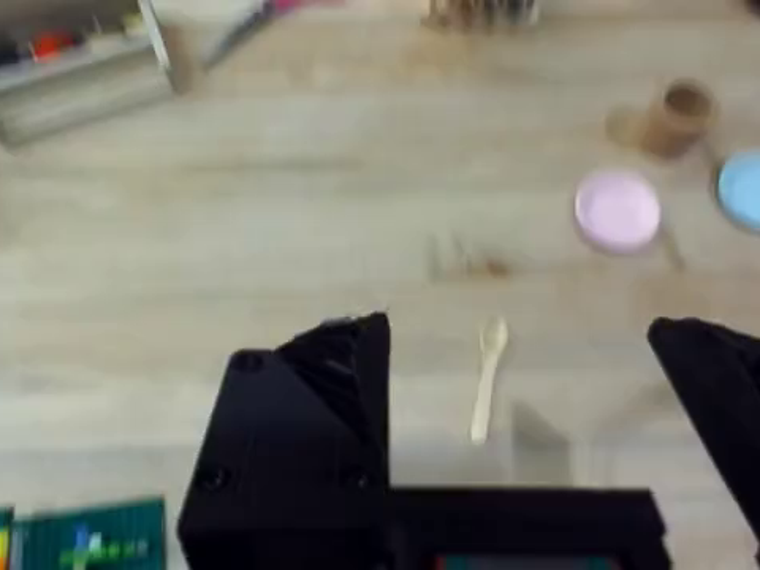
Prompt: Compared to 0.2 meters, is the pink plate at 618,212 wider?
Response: No

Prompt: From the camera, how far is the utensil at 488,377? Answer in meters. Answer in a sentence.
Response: Relative to the camera, the utensil at 488,377 sits at a depth of 0.496 meters.

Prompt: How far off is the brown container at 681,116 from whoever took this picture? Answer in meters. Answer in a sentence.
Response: In this image, the depth of the brown container at 681,116 is roughly 0.561 meters.

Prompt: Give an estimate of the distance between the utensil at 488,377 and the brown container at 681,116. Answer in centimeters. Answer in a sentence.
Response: The distance from the utensil at 488,377 to the brown container at 681,116 is 32.2 centimeters.

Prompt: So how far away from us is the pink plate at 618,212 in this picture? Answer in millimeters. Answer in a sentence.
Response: From the lens, the pink plate at 618,212 is about 546 millimeters away.

